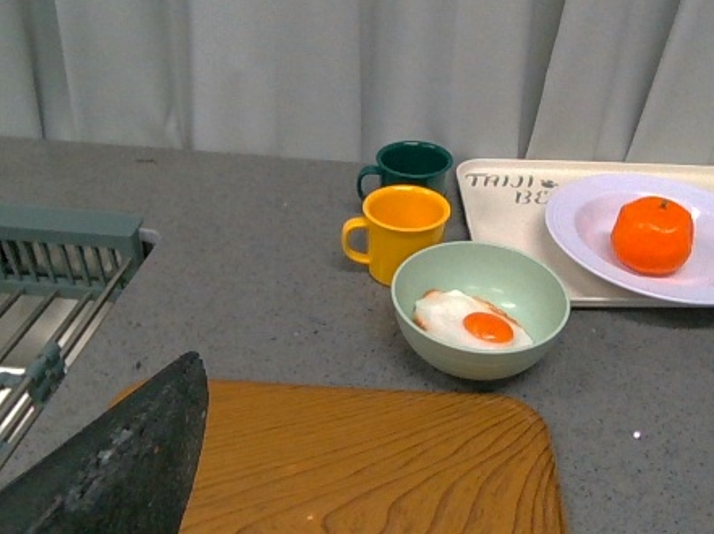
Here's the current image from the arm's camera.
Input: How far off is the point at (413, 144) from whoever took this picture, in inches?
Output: ~26.1 inches.
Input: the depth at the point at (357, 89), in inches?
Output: ~28.9 inches.
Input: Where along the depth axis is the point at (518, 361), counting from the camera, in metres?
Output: ~0.438 metres.
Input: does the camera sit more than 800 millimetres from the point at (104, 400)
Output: No.
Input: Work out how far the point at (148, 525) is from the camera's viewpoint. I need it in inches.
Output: ~3.3 inches.
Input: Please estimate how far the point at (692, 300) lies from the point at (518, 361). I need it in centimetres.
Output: ~19.4 centimetres.
